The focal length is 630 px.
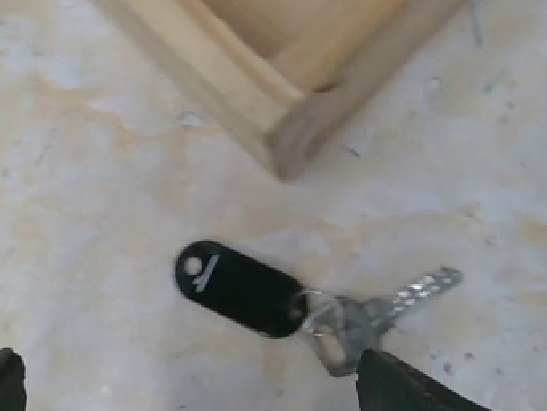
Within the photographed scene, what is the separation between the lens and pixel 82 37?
0.24 m

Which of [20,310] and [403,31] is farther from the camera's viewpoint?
[20,310]

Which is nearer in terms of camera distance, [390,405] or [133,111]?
[390,405]

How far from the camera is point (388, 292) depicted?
0.21m

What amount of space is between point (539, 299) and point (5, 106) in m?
0.20

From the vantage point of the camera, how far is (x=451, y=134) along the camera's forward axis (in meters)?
0.22

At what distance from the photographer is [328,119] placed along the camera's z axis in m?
0.20

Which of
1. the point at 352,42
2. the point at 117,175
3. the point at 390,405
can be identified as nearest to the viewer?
the point at 390,405

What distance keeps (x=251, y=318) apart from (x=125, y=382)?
5.0 centimetres

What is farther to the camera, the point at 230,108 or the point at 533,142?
the point at 533,142

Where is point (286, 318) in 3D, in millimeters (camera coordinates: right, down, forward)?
(4, 38, 209)

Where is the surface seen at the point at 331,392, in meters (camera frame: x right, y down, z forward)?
(0.019, 0.061, 0.204)

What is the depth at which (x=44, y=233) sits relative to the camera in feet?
0.74

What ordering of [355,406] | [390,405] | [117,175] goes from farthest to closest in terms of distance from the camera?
[117,175]
[355,406]
[390,405]

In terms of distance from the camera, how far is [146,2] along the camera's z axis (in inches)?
7.13

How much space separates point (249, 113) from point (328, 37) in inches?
1.13

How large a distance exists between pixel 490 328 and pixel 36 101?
18.1cm

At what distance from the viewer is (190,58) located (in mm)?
176

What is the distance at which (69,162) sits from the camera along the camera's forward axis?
0.23 m

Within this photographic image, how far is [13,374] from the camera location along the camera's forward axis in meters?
0.13

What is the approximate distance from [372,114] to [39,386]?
151 millimetres

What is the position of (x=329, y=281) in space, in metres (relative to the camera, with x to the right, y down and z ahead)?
(0.019, 0.026, 0.212)

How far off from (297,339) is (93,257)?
7.9 centimetres
